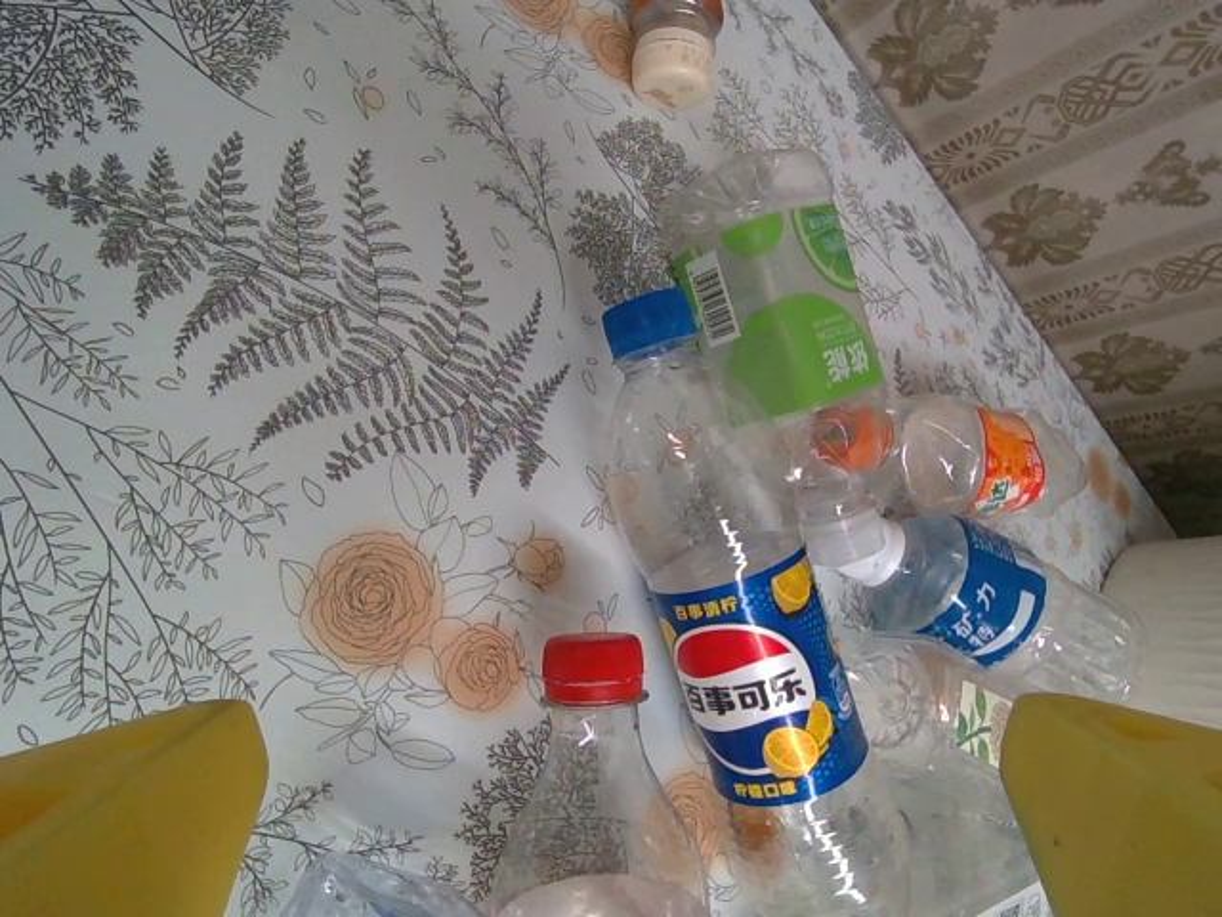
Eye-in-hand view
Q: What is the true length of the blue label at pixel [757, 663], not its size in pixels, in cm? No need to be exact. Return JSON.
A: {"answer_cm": 8}
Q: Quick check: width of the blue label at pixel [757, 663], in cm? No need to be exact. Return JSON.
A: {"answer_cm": 5}
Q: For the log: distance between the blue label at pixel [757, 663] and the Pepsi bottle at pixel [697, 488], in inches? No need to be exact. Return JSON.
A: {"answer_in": 2}
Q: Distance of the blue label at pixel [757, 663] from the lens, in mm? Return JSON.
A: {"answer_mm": 235}
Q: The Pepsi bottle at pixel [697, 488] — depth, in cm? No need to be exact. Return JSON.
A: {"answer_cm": 24}
